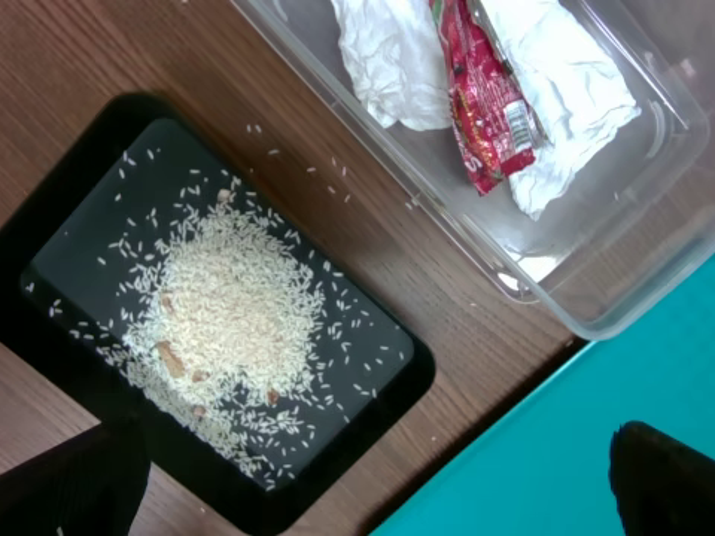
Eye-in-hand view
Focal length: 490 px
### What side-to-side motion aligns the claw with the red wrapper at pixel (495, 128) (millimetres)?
74 mm right

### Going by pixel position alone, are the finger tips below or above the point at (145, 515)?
Above

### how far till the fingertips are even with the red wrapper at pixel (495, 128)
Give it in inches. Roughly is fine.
About 10 in

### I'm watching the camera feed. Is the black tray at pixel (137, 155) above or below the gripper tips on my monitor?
Above

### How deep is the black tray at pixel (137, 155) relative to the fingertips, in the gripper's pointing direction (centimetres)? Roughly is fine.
About 26 cm

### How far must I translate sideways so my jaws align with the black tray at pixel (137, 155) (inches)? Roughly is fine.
7 in left

